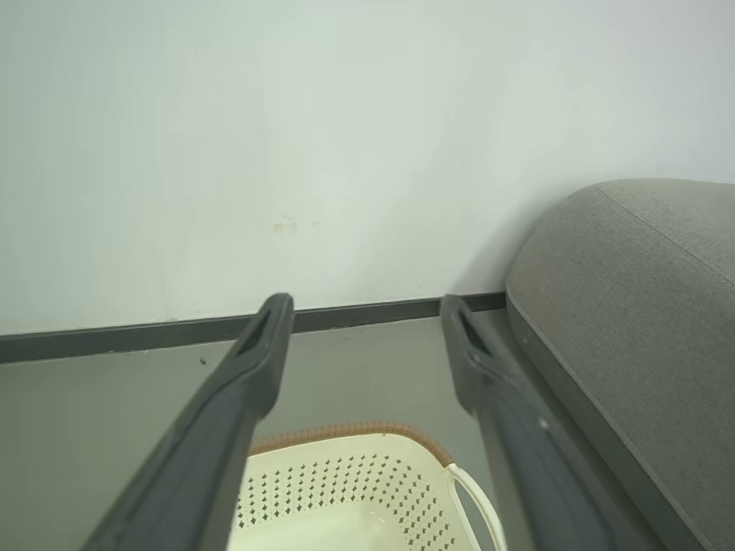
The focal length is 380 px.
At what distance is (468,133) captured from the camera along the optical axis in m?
0.486

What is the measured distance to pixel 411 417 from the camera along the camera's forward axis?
53.8 centimetres

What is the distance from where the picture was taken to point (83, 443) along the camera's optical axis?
420 mm

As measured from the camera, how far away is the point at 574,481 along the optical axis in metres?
0.061

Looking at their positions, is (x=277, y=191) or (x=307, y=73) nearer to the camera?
(x=307, y=73)

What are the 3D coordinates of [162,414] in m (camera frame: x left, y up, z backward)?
(0.267, -0.182, -0.467)

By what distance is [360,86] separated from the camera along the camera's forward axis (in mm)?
409

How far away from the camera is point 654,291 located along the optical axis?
1.365 feet

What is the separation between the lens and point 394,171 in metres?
0.487

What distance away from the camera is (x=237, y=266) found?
503mm

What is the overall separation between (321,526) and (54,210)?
1.493 ft

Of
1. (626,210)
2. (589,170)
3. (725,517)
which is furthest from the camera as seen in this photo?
(589,170)

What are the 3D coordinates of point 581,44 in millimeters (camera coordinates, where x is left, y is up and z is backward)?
(-261, 282, -452)

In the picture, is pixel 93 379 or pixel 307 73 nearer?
pixel 307 73

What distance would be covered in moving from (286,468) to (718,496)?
0.439m

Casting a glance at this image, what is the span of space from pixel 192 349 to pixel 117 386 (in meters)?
0.107

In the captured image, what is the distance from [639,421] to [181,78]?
62.3 cm
